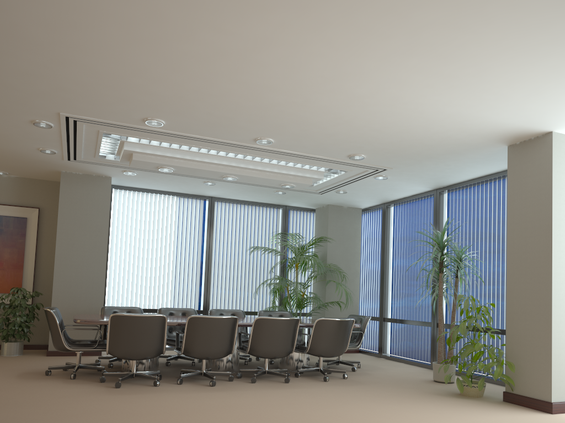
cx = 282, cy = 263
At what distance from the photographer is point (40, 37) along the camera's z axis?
3748mm

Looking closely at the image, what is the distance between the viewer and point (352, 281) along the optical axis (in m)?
10.1

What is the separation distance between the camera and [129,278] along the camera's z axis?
912 cm

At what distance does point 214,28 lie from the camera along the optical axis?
3531 millimetres

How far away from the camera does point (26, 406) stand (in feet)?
14.8

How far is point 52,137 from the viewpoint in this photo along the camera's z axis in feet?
20.6

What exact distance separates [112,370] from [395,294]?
5273 millimetres

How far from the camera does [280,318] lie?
6.14m

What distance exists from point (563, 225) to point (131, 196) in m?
7.17

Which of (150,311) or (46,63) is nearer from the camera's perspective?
(46,63)

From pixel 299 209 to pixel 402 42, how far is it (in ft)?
22.6

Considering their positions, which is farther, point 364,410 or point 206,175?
point 206,175

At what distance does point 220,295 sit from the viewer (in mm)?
9838

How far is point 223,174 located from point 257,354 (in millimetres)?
2677

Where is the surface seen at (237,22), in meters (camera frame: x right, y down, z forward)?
(-0.32, -1.70, 3.43)

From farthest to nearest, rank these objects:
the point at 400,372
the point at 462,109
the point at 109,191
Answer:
the point at 109,191 > the point at 400,372 > the point at 462,109

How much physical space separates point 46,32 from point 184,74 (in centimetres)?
111

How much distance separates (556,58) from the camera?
3.75 meters

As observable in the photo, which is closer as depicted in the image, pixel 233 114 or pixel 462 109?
pixel 462 109

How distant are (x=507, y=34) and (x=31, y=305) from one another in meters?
7.60

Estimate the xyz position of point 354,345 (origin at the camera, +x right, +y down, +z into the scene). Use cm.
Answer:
(113, 128, 761)

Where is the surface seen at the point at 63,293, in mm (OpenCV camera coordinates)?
(-3583, 494, 7968)

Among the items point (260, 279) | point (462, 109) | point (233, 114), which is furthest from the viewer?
point (260, 279)
